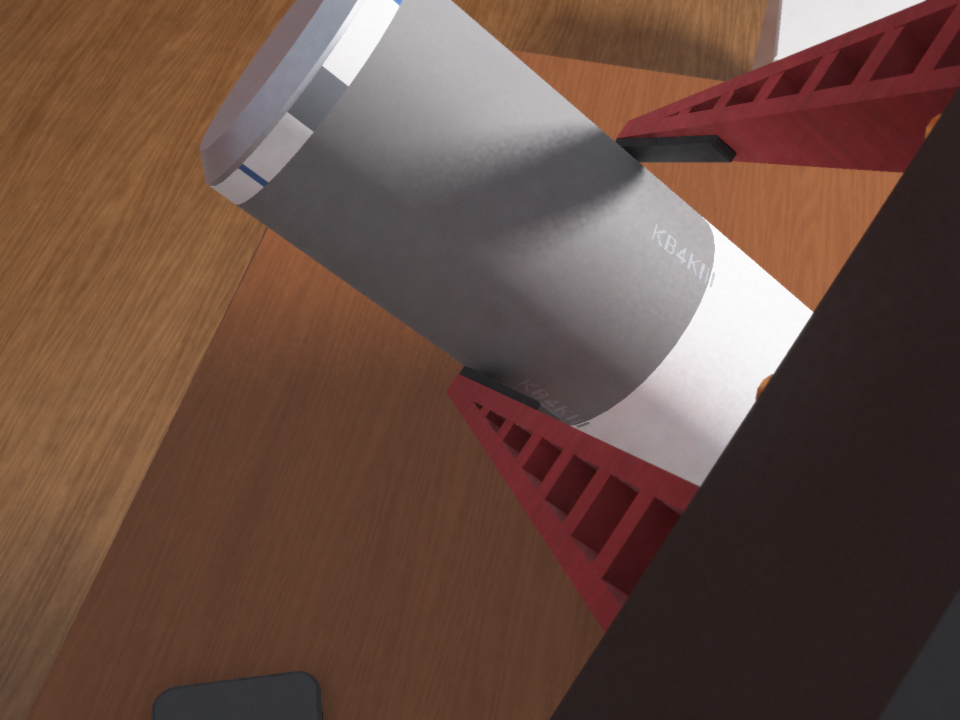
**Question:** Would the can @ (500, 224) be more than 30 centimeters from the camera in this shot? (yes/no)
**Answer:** no

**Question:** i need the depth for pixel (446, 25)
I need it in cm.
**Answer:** 19.4 centimeters

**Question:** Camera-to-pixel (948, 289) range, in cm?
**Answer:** 10.3 centimeters

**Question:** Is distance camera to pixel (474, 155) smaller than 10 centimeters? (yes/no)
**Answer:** no

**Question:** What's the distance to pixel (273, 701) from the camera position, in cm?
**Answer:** 49.8 centimeters

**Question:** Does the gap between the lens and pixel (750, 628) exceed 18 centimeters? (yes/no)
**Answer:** no

